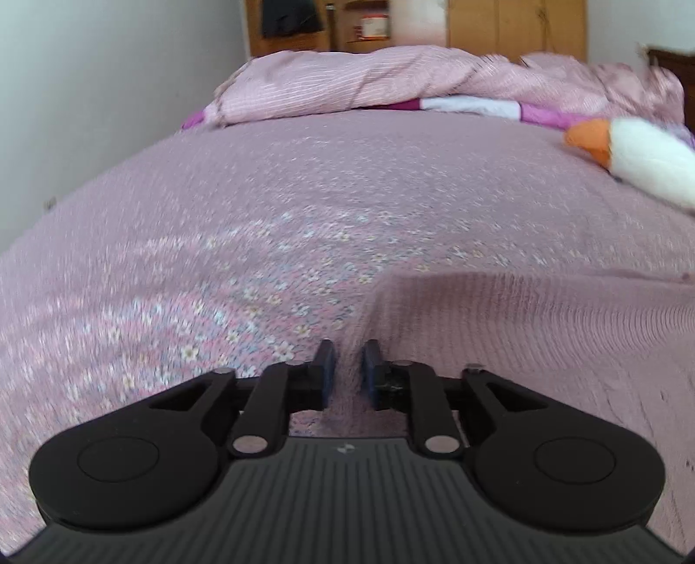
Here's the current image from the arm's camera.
depth order the pink ribbed knit garment at <521, 339> vs the wooden wardrobe at <513, 26> - farther = the wooden wardrobe
the pink floral cover at <260, 216> depth estimate = 12.6 inches
3D distance between the pink floral cover at <260, 216> and the pink ribbed knit garment at <521, 339> = 10.3 inches
the wooden wardrobe at <513, 26> → the point at <295, 339> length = 108.7 inches
the rumpled pink duvet at <347, 82> camera depth = 30.6 inches
dist the rumpled pink duvet at <347, 82> to the point at <376, 213> = 25.8 inches
